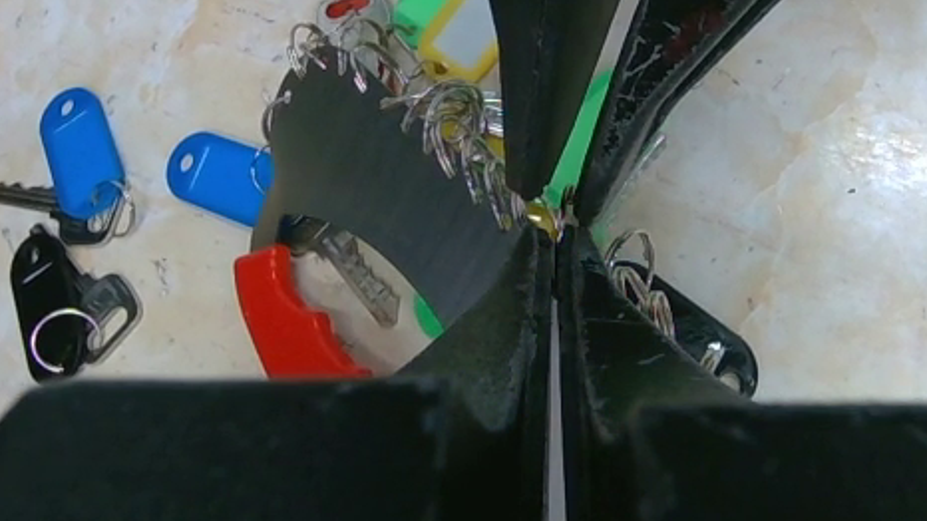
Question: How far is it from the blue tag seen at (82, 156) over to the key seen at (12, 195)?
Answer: 1.2in

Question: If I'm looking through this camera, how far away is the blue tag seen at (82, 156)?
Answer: 9.6in

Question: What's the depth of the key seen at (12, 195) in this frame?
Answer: 9.8in

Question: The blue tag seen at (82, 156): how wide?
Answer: 0.9in

